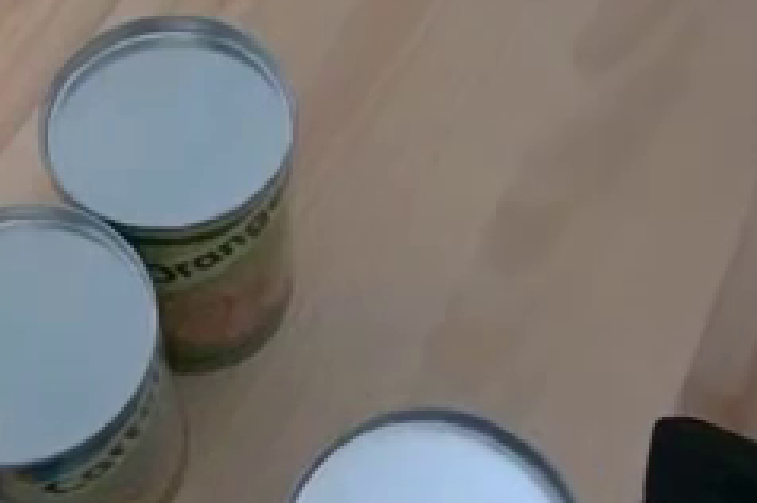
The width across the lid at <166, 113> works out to 65 millimetres.
